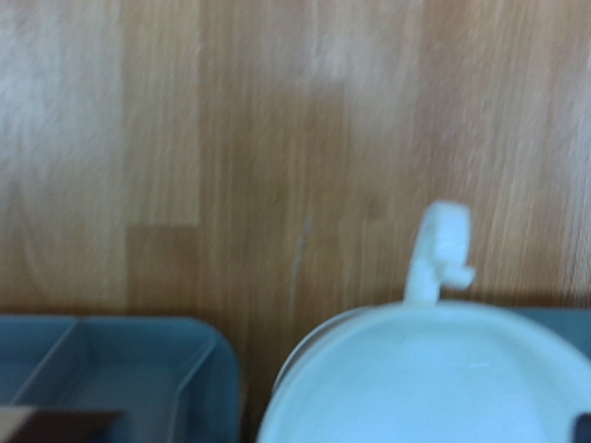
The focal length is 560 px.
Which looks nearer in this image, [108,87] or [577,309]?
[108,87]

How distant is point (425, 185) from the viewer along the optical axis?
8.70 inches

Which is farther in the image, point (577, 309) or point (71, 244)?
point (577, 309)

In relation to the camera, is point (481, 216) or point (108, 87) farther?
point (481, 216)

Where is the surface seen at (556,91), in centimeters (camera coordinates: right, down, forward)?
(9.6, -4.9, 21.8)

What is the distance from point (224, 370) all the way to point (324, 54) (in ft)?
0.405

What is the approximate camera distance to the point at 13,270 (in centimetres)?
21.3

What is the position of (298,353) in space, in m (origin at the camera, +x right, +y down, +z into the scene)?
(-0.003, 0.054, 0.230)

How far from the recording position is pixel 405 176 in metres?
0.219

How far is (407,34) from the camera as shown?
208 mm

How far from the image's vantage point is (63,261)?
214 mm

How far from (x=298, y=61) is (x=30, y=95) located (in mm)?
96

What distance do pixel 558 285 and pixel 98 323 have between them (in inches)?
7.18

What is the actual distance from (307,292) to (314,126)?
66 millimetres

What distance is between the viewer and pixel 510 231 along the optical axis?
22.8 cm

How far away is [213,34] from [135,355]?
121 mm

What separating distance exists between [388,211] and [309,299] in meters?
0.048

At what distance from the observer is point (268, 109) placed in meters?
0.209

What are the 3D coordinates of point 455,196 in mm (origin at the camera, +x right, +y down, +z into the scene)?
(59, -9, 223)

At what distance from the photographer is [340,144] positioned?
214 millimetres

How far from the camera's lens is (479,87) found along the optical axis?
0.704 ft
